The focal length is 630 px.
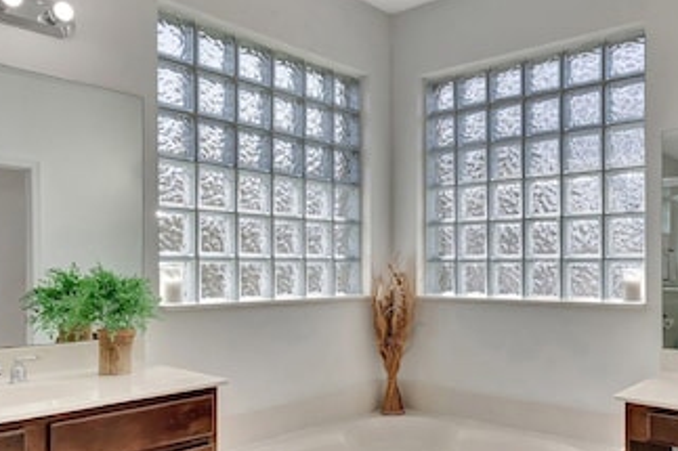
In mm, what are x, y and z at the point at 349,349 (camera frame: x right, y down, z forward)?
(68, 663, 3319)

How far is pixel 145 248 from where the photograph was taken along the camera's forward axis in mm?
2549

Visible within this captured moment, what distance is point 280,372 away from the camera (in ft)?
9.77

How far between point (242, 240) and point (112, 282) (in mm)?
771

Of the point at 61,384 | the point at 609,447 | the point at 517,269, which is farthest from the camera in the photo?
the point at 517,269

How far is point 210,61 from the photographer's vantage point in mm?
2912

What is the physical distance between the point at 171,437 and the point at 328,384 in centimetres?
126

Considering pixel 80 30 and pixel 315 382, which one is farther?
pixel 315 382

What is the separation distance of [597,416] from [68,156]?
7.82ft

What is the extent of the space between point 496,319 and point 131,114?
1893mm

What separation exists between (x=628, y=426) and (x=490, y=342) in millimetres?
1039

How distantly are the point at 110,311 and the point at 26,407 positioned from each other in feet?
1.69

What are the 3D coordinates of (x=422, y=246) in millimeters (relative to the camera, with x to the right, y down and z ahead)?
(477, 122, 3449)

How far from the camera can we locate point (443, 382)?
3.25 meters

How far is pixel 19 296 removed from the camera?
7.26 feet

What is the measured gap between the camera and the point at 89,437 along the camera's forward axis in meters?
1.84

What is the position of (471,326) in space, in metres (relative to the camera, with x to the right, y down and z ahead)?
(0.69, 0.52, 3.17)

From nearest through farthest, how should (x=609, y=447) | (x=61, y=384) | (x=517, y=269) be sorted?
(x=61, y=384)
(x=609, y=447)
(x=517, y=269)

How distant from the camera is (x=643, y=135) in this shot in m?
2.65

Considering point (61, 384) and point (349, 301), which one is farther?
point (349, 301)

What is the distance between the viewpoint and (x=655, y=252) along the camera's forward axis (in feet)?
8.35

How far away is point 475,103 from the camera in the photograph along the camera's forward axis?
3.31m

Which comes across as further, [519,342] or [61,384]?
[519,342]
